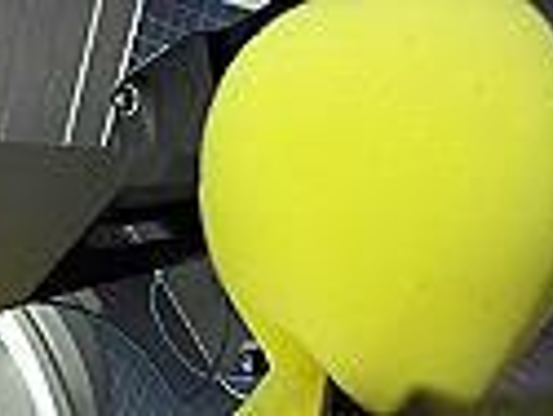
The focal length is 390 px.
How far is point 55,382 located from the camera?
2.125 ft

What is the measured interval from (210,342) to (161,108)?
366 mm

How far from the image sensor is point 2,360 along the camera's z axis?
819 millimetres

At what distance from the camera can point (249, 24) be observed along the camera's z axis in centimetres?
59.2

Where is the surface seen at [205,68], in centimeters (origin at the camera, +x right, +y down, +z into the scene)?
(-10.3, -20.5, 57.5)

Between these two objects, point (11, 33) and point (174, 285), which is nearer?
point (174, 285)

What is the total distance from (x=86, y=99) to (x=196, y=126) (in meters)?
0.728

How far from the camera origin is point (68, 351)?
669 millimetres

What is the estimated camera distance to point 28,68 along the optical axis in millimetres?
1033

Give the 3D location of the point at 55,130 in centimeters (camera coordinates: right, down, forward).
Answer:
(-63.6, -22.3, 115.1)

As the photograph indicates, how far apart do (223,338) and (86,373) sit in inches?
12.12

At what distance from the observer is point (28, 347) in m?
0.646

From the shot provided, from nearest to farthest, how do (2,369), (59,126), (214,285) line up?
(214,285) → (2,369) → (59,126)

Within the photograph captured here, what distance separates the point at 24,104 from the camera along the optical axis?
106.5 centimetres

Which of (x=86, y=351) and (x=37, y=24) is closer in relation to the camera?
(x=86, y=351)

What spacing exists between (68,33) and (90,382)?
87.4cm

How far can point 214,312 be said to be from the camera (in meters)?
0.539

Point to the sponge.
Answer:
[404, 201]
